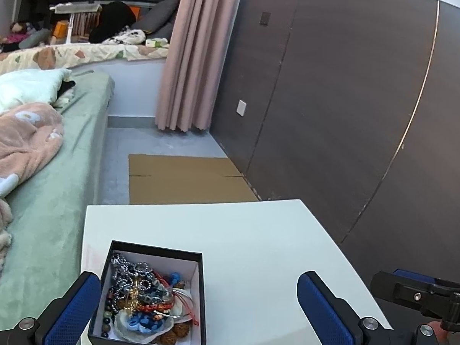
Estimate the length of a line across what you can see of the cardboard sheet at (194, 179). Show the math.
Actual size: about 67.0 cm
Edge pixels: (129, 179), (244, 179)
Apparent size = 244 - 129 = 115 px
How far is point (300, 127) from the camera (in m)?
0.928
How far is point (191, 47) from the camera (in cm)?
131.1
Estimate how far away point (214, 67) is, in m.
1.463
